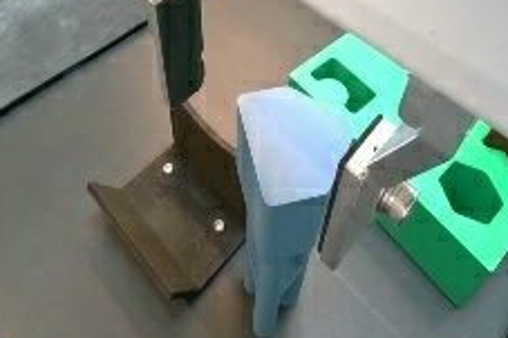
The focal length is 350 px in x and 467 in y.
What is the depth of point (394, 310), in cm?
30.8
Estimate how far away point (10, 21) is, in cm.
41.4
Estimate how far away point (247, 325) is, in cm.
29.9
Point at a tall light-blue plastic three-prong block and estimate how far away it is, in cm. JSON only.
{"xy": [292, 146], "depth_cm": 18.4}
